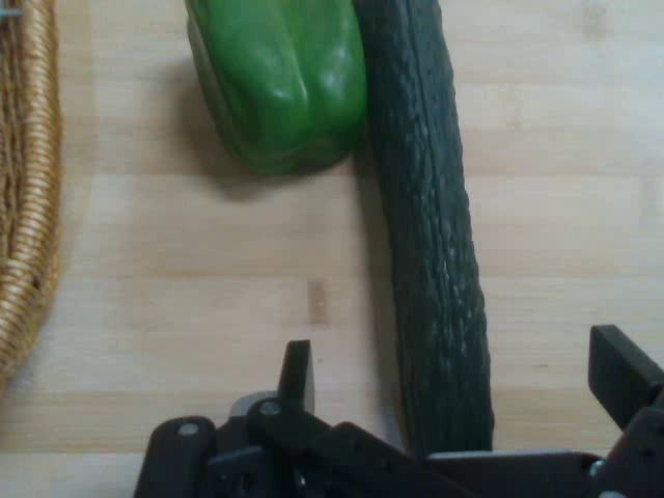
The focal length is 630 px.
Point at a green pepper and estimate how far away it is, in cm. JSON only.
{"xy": [280, 62], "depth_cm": 23.9}
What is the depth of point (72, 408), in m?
0.252
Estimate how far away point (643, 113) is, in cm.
30.6
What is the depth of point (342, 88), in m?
0.247
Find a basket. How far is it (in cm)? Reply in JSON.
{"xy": [31, 125], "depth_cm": 21.3}
